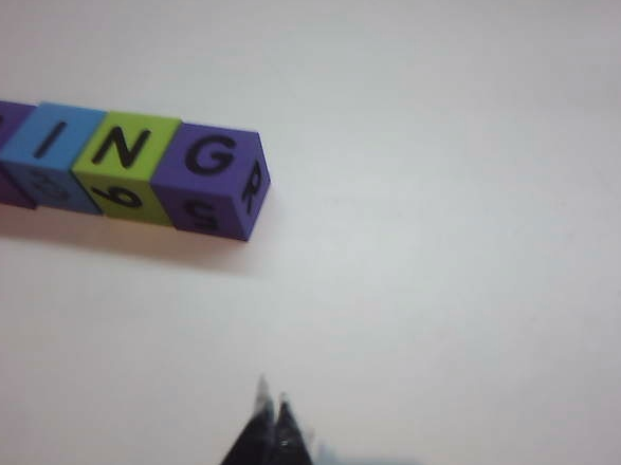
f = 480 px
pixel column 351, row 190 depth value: 13 in
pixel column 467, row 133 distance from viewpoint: 14 in
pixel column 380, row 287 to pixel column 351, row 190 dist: 3 in
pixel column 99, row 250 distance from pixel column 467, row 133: 10 in
